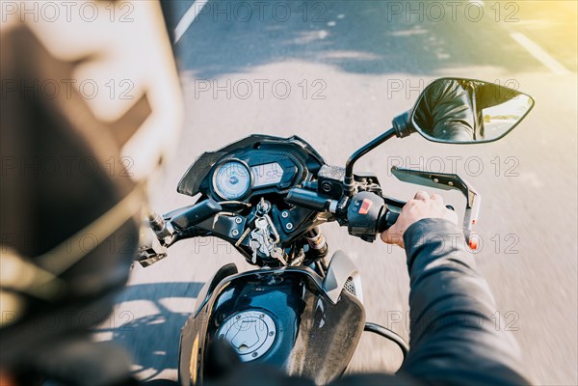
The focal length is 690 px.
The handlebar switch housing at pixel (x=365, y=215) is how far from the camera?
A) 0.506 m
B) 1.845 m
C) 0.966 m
C)
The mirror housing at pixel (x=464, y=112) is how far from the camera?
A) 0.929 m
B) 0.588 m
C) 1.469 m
A)
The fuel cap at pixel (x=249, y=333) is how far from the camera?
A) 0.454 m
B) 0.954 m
B)
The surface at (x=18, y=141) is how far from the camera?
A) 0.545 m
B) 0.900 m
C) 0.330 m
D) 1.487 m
A)
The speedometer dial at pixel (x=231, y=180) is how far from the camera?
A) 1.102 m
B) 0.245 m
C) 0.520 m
A)
